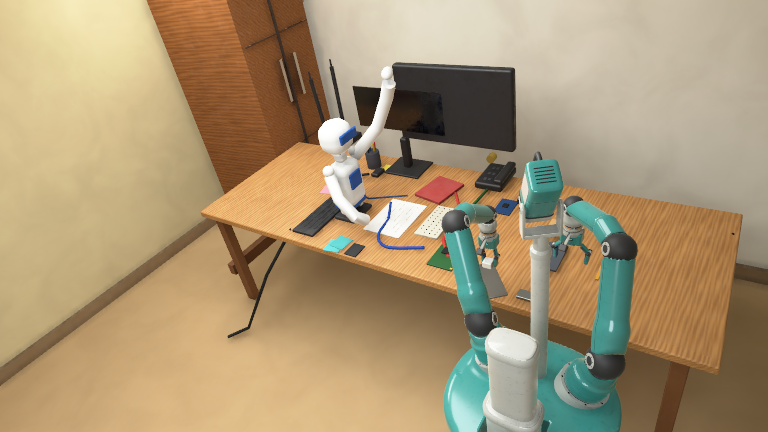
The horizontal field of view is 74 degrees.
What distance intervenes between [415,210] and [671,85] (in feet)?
4.802

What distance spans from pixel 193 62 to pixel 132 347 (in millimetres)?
1962

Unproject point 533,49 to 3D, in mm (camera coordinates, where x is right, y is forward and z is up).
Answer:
(853, 2892, 950)

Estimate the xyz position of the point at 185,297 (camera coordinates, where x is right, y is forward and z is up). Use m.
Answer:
(-1.428, 3.644, -0.586)

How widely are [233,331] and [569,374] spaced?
7.625ft

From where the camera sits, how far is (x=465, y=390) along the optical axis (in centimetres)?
168.2

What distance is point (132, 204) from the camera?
3.752 metres

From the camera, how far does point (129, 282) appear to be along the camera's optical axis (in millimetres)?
3824

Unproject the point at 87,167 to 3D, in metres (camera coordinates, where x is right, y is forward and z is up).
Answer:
(-2.007, 3.431, 0.328)

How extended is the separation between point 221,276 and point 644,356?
9.263 ft

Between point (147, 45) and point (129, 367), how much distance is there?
2.208m

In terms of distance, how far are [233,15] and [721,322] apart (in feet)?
9.646

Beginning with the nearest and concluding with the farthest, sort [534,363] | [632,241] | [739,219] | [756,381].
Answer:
1. [534,363]
2. [632,241]
3. [739,219]
4. [756,381]

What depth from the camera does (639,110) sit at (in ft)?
9.063

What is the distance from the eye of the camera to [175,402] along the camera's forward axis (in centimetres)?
288.6

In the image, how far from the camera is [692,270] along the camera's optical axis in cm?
205.1

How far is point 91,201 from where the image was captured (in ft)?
11.476

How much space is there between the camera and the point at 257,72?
10.870 feet

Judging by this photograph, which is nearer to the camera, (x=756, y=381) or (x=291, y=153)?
(x=756, y=381)

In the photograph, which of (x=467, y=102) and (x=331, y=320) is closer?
(x=467, y=102)

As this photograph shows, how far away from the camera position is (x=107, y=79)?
3.426 meters

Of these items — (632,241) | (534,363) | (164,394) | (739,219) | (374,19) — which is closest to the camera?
(534,363)

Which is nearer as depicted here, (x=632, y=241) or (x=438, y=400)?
(x=632, y=241)
